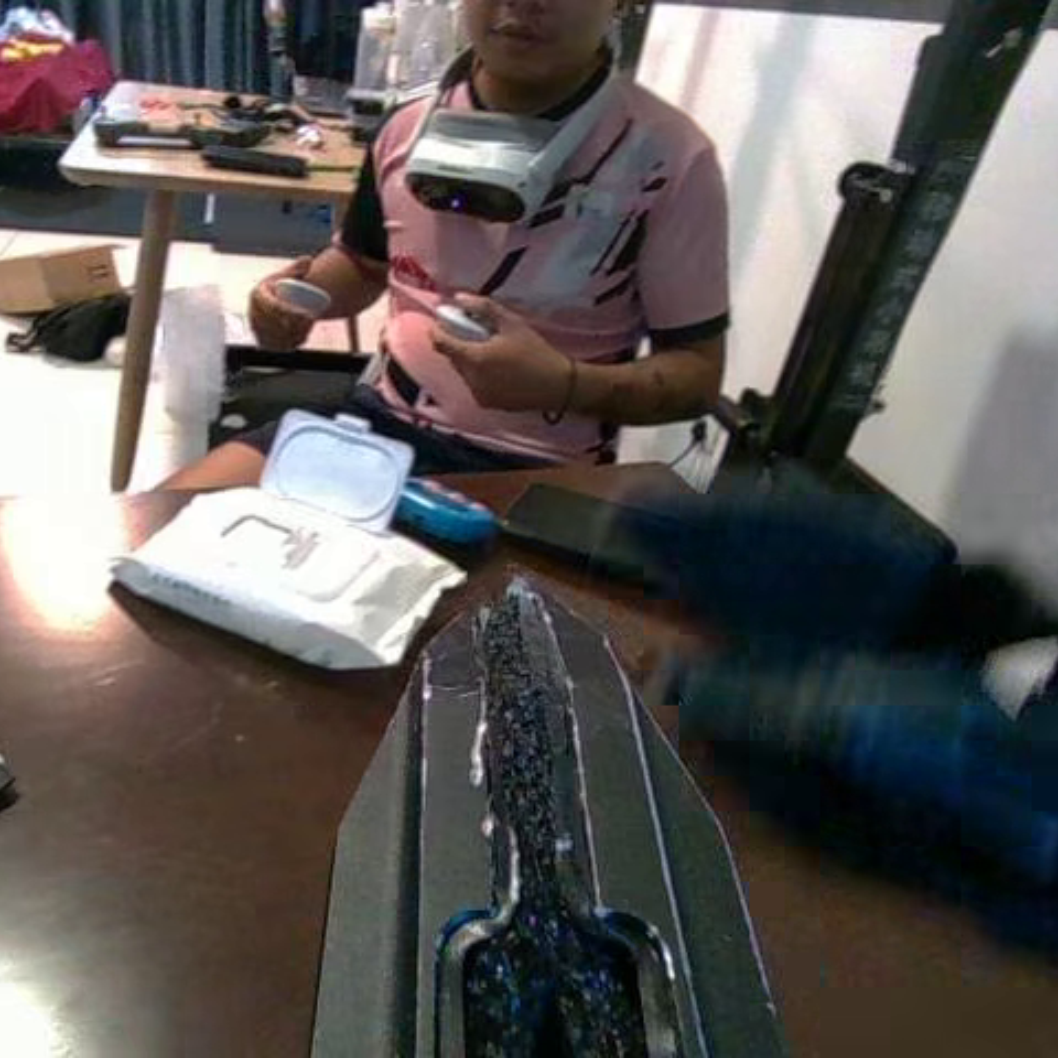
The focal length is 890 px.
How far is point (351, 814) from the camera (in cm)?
7.9
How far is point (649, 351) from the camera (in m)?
0.96
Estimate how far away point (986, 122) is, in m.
0.72
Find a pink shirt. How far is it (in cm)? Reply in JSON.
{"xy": [620, 263], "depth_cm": 90.8}
